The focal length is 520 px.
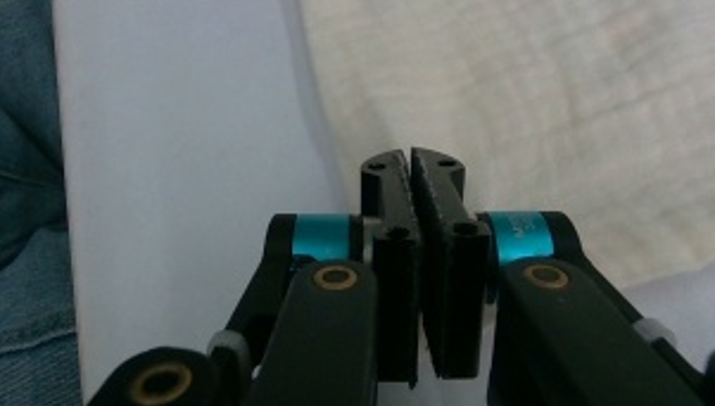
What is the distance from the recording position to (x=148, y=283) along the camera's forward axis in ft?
0.395

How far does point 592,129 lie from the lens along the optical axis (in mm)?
120

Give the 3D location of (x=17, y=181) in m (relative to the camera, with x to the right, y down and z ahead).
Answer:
(-0.171, -0.011, 0.257)

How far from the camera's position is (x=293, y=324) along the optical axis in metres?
0.063

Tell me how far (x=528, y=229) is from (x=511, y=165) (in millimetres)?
43

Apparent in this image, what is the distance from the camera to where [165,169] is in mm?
131

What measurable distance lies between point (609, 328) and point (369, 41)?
99 millimetres

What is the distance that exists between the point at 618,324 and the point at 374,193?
0.151 ft

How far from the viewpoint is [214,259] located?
12.0cm

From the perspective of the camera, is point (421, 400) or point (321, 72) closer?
point (421, 400)

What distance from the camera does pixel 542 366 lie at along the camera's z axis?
2.37 inches

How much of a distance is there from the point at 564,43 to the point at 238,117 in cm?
8.6

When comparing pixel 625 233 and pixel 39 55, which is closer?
pixel 625 233

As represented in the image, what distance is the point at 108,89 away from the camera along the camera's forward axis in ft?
0.471

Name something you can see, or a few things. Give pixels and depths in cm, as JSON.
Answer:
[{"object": "cloth", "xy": [585, 43], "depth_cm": 12.9}]

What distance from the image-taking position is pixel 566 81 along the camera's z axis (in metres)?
0.125

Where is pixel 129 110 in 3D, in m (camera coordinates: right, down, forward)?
(-0.063, -0.025, 0.140)

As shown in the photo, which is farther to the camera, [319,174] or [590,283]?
[319,174]
